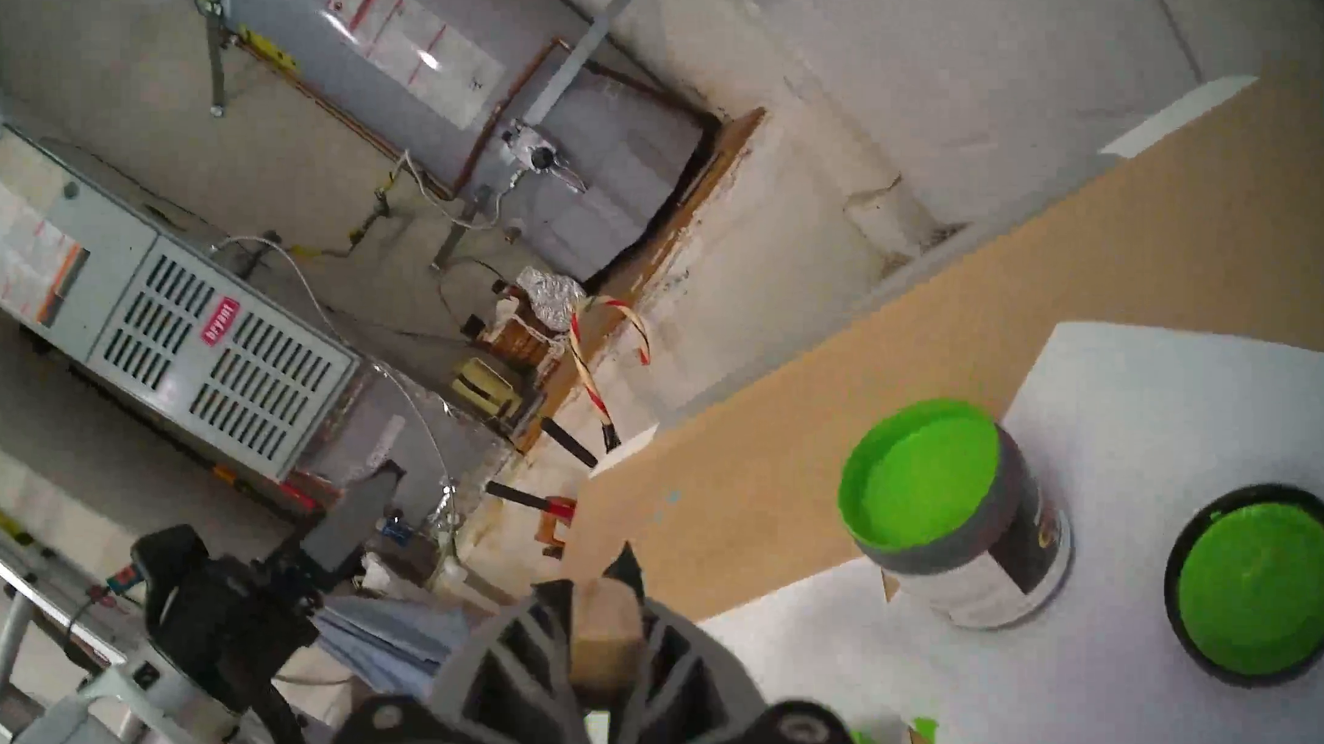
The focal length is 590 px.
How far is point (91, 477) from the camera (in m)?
1.319
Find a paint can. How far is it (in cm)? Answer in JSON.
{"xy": [942, 502], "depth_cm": 20.9}
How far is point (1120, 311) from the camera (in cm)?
25.5
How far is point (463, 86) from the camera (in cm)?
142.7
